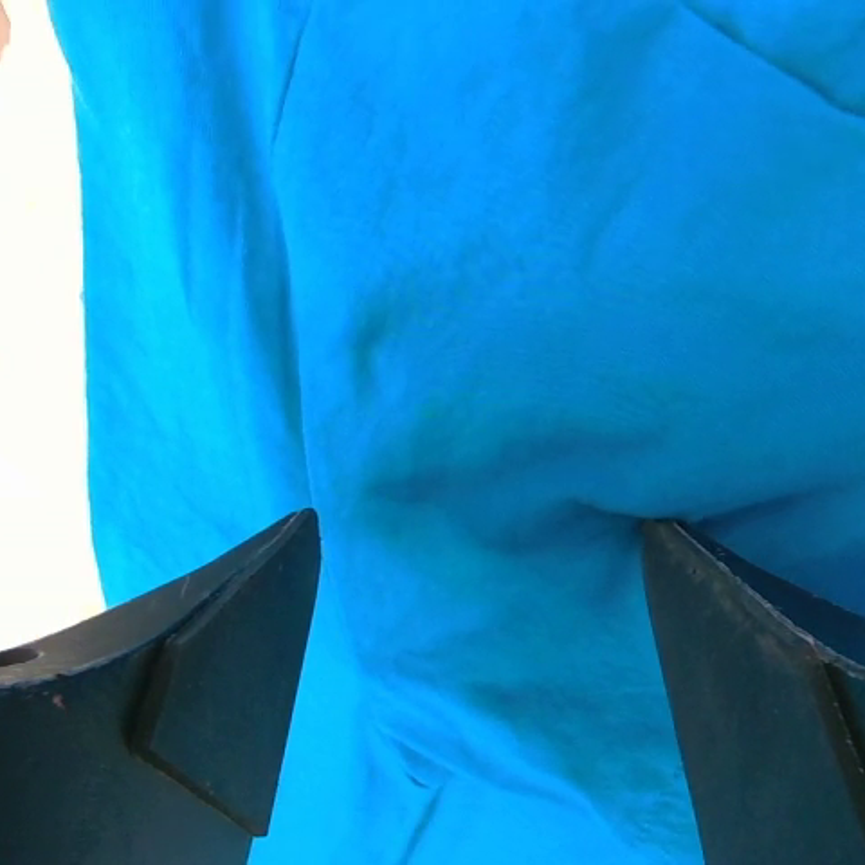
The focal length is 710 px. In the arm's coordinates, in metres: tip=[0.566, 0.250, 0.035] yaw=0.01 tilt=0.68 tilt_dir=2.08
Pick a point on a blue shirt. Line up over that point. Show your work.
Blue shirt: at (581, 271)
Where the gripper would land: (488, 520)
Gap right in the picture ≈ 0.020 m
Gap up in the picture ≈ 0.053 m
Picture right, in the arm's axes = (cos(yaw), sin(yaw)) = (cos(0.01), sin(0.01)) = (1.000, 0.010)
Picture up, in the arm's axes = (-sin(yaw), cos(yaw)) = (-0.010, 1.000)
Move = gap right · picture right + gap up · picture up = 0.020 · (1.000, 0.010) + 0.053 · (-0.010, 1.000) = (0.019, 0.053) m
Goal = tip + move = (0.566, 0.250) + (0.019, 0.053) = (0.585, 0.303) m
Length of the move = √(0.019² + 0.053²) = 0.056 m
Already lined up (within 0.02 m)? 0.056 ≥ 0.02, so no
